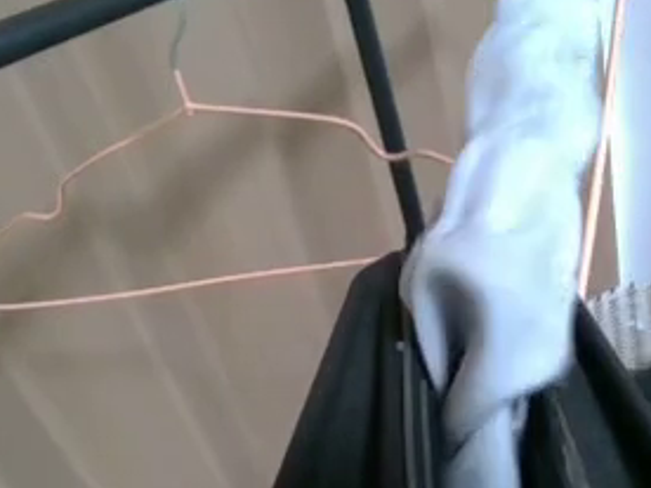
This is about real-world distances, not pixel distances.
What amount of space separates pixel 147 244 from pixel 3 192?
157 mm

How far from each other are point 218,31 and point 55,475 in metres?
0.497

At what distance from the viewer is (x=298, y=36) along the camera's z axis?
931mm

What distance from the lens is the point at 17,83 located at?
711 mm

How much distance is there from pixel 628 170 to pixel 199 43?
3.264ft

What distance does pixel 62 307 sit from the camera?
2.584 feet

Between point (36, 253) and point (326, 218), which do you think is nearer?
point (36, 253)

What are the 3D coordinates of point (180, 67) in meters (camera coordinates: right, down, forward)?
(-0.146, -0.180, 0.829)

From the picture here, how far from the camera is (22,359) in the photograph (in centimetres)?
77.5

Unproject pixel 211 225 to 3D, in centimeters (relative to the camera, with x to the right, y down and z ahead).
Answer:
(-12.6, -1.9, 89.1)

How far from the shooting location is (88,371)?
32.22 inches

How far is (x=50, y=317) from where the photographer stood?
0.780 meters

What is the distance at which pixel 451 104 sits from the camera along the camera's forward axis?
1.163 meters

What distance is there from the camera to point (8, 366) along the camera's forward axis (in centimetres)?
76.6

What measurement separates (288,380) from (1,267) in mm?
397

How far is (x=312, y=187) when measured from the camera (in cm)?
98.4

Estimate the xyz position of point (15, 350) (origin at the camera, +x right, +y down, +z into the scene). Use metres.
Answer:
(-0.296, 0.104, 0.767)

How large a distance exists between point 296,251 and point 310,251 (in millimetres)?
23

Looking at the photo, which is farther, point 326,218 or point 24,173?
point 326,218

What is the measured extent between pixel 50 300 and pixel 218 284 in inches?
7.57
